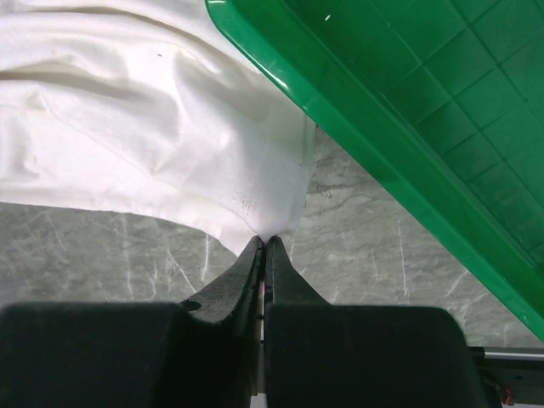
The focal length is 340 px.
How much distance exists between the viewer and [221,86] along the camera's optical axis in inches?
7.80

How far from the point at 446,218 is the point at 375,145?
57 millimetres

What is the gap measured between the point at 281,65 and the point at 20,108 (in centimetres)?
19.9

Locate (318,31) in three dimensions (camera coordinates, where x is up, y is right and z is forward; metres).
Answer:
(0.093, 0.021, 0.181)

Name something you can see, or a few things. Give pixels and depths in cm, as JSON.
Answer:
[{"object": "cream t-shirt", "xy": [127, 127], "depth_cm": 21.6}, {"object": "green tray", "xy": [408, 102], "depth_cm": 19.5}]

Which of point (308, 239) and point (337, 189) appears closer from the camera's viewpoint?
point (337, 189)

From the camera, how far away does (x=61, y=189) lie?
0.26 metres

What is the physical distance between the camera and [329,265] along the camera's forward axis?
29.2 cm

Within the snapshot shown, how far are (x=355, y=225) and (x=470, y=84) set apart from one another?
123 mm

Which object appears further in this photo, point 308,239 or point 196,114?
point 308,239

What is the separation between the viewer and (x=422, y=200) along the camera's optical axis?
16.5 centimetres

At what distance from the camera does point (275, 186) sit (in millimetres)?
178

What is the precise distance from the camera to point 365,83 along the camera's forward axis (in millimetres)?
191

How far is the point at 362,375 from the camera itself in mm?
30

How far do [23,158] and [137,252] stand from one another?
125 mm

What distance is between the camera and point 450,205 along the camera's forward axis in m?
0.19

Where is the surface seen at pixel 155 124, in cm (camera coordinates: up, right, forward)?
(5.0, -7.9, 21.4)

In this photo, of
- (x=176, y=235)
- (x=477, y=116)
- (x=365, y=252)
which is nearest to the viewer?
(x=477, y=116)
